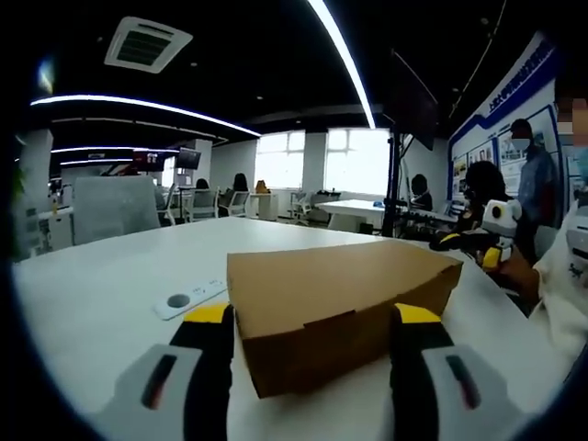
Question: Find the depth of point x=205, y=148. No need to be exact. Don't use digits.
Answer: Seventeen feet.

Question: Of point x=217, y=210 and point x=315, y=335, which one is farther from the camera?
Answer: Point x=217, y=210.

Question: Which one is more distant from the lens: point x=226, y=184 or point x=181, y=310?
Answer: Point x=226, y=184.

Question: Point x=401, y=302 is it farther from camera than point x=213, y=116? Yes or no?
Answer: No.

